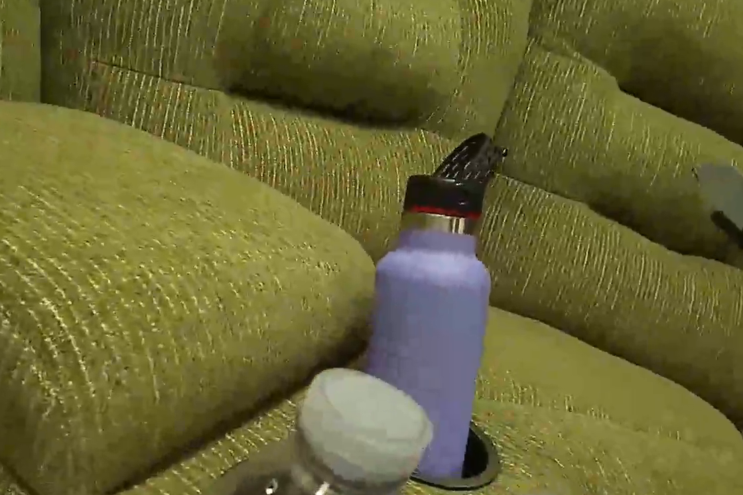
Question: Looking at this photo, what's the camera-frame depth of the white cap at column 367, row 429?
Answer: The camera depth at the white cap at column 367, row 429 is 12.6 cm.

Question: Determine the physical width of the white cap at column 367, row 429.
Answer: The span of the white cap at column 367, row 429 from edge to edge is 2.6 cm.

